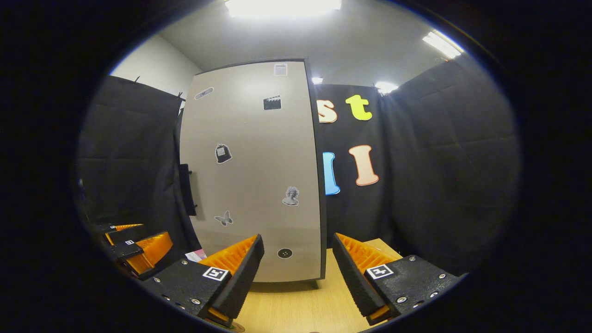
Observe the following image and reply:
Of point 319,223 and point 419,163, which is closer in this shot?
point 319,223

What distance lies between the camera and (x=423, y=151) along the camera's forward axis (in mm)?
706

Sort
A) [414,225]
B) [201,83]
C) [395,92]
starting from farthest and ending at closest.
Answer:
[395,92]
[414,225]
[201,83]

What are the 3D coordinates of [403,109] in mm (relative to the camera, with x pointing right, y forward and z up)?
(846, 860, 541)

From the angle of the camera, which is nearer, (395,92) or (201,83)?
(201,83)

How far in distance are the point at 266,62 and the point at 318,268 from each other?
71.9cm

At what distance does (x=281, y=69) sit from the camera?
336 mm

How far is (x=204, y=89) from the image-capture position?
307mm

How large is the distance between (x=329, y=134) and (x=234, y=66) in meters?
0.867

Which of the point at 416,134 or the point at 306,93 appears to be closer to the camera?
the point at 306,93

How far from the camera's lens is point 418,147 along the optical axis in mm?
749

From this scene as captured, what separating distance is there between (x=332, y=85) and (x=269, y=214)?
1438 mm

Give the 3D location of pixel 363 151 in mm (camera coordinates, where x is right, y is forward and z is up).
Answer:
(494, 1020, 152)

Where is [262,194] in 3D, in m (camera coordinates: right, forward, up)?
(-0.079, 0.335, -0.065)

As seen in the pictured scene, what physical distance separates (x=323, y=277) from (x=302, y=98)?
607 mm

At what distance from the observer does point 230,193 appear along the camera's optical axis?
32.6cm

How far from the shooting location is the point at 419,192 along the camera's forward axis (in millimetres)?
709

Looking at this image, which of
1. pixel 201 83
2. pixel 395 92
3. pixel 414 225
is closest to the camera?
pixel 201 83

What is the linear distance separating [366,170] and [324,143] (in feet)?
1.236

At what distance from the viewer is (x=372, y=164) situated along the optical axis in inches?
39.06

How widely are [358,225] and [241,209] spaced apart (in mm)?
876

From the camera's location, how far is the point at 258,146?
33.2 centimetres

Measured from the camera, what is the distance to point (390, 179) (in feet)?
3.152
